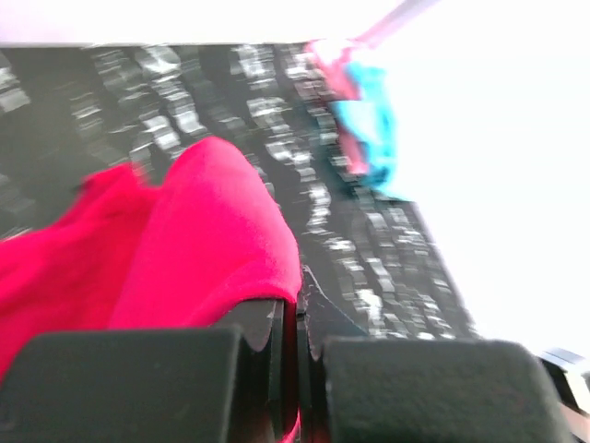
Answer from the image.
From where this photo was taken, how far away is point (17, 325)? No need to be exact. Write numbers in words. Answer: Twenty centimetres
Give me the depth of point (200, 25). No need to be exact. Write numbers in words. Answer: Thirty-four centimetres
What's the range from the camera to point (104, 312)? No need to be exact. Write numbers in words. Answer: Twenty-two centimetres
Camera-to-point (19, 41) range? No need to be exact. Write numbers in words. Answer: Twenty-five centimetres
In this picture, how far from the camera is point (472, 392)? No need to be exact. Write numbers in words. Answer: Three centimetres
Work out how far point (342, 134) is from the camera's viewpoint. No need to be exact. Write numbers in words. Answer: Fifty-two centimetres
How much distance separates the camera from point (159, 303)? No need to be exact. Write numbers in words. Answer: Fifteen centimetres
